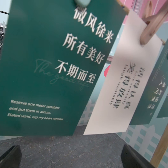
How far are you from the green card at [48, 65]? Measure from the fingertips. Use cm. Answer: Something like 7.7 centimeters.
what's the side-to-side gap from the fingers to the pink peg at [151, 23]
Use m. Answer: Estimate: 0.100 meters right.
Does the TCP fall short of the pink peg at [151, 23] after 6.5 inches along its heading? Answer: No
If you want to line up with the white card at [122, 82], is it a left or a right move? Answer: Easy: right.
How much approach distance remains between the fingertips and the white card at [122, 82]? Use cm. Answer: About 8.9 centimeters.
